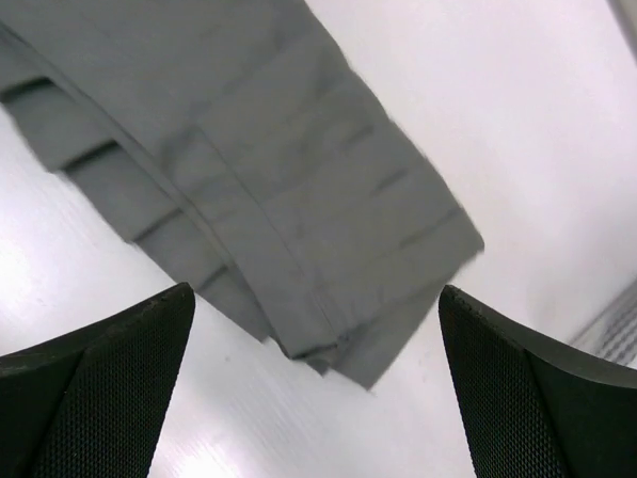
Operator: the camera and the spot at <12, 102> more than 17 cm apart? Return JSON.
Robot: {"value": true}
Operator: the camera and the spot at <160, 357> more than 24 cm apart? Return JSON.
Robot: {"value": false}
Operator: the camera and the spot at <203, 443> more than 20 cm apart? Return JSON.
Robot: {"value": true}
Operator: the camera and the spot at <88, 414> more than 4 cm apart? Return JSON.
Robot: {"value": true}
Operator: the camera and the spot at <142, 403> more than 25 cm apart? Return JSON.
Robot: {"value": false}
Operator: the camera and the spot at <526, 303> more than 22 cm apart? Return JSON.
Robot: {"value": true}
